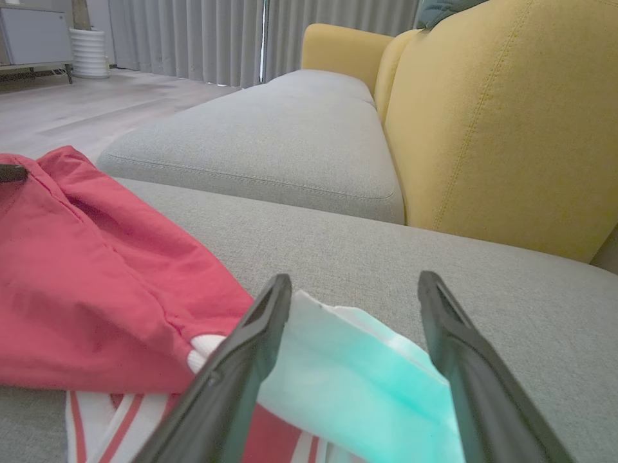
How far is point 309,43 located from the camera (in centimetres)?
253.5

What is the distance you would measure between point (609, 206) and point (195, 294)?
1.824 feet

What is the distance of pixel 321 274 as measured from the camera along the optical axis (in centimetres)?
25.0

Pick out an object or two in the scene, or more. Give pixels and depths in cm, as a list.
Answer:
- pale wood floor (35, 110): 195.4 cm
- mustard-yellow back cushion (517, 128): 39.4 cm

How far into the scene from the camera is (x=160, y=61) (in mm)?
3595

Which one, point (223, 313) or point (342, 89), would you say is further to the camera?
point (342, 89)

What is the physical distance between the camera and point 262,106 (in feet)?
2.89

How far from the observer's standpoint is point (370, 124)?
96.6 centimetres

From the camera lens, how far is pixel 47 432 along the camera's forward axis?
13.9 cm

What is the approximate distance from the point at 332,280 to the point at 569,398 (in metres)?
0.17

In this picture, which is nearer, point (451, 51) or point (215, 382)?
point (215, 382)

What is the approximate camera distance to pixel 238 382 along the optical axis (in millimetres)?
71

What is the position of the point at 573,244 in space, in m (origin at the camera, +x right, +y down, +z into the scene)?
(0.415, 0.018, 0.447)

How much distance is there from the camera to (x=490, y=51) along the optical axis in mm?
397

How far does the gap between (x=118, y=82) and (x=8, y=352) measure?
11.243 ft

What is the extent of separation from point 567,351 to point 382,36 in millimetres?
2795

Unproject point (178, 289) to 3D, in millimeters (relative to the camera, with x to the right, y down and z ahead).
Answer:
(-78, 36, 201)
